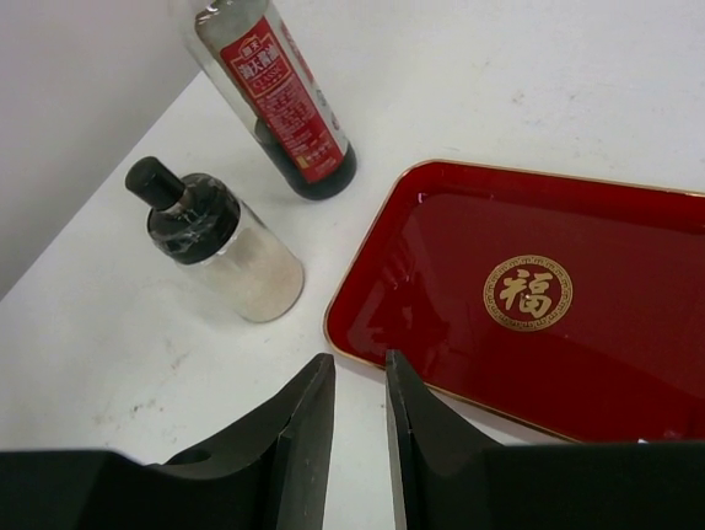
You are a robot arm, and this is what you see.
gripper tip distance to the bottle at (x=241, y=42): 24.5 cm
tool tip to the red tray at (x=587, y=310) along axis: 10.2 cm
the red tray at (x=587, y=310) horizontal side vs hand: right
